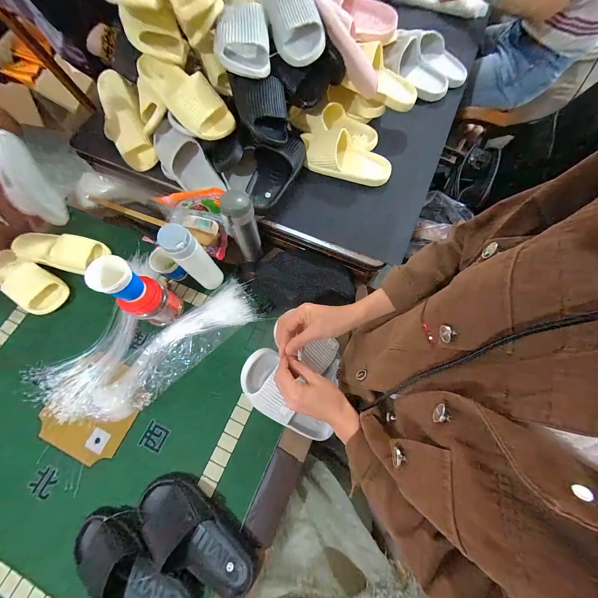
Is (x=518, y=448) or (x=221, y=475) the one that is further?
(x=221, y=475)

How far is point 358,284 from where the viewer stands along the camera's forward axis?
72.2cm

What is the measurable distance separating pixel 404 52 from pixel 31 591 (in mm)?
1603

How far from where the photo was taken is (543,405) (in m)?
0.157

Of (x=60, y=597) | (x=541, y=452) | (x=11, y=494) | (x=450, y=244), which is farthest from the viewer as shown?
(x=11, y=494)

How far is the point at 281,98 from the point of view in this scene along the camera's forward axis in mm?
583

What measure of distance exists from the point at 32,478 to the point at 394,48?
1471 mm

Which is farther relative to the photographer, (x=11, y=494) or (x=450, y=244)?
(x=11, y=494)

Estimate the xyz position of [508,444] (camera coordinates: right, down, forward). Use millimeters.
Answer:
(126, 88, 151)

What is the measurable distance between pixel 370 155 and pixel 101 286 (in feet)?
2.287

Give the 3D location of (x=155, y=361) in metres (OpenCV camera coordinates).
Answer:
(-0.354, 0.155, 0.621)

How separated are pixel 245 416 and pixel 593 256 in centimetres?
61.7

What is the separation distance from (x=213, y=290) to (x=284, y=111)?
0.474 meters

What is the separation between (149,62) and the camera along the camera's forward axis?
56.2 centimetres

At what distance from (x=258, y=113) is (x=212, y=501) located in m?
0.863

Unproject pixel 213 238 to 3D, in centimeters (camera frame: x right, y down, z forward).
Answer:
(-23.1, -16.3, 67.8)

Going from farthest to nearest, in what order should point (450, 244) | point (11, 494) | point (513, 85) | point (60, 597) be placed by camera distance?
point (513, 85) > point (11, 494) > point (60, 597) > point (450, 244)

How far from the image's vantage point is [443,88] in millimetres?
760

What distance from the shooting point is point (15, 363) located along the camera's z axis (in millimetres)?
654

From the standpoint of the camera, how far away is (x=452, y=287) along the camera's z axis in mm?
242

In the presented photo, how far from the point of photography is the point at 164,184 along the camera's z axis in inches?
27.39

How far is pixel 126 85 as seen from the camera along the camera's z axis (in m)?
0.669
